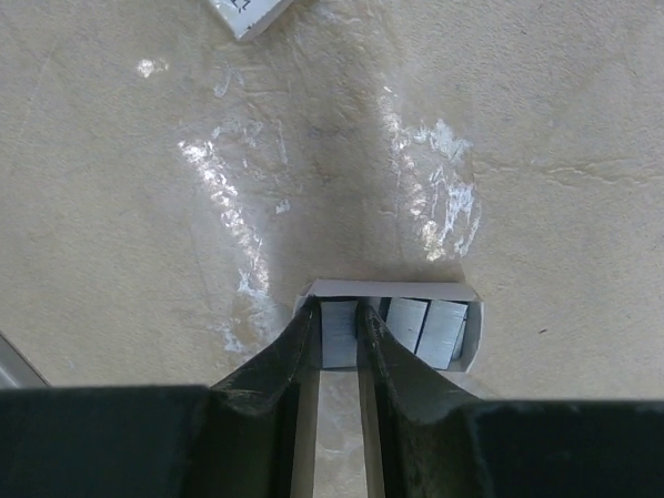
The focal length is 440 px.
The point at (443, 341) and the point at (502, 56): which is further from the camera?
The point at (443, 341)

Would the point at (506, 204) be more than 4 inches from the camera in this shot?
Yes

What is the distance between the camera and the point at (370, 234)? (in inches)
5.8 inches

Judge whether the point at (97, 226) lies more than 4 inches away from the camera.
Yes

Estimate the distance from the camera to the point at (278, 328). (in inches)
6.3 inches

